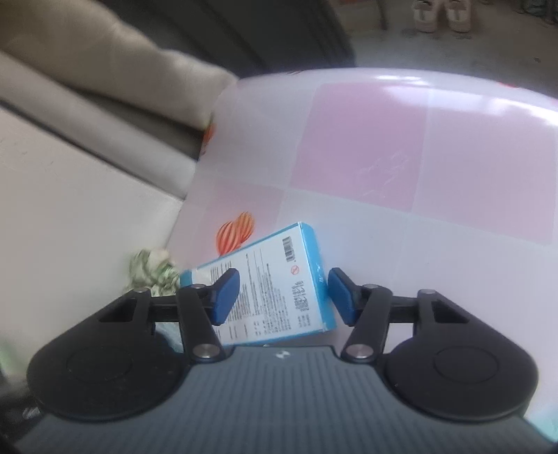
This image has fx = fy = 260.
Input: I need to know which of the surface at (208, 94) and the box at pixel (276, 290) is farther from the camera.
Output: surface at (208, 94)
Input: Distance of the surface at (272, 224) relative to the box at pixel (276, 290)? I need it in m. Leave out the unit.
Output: 0.076
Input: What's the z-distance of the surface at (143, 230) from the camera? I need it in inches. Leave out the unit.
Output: 9.5
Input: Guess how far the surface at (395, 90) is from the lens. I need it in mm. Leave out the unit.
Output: 175
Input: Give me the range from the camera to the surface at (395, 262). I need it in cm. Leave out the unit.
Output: 15.0
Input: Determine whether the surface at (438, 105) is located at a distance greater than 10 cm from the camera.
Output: Yes
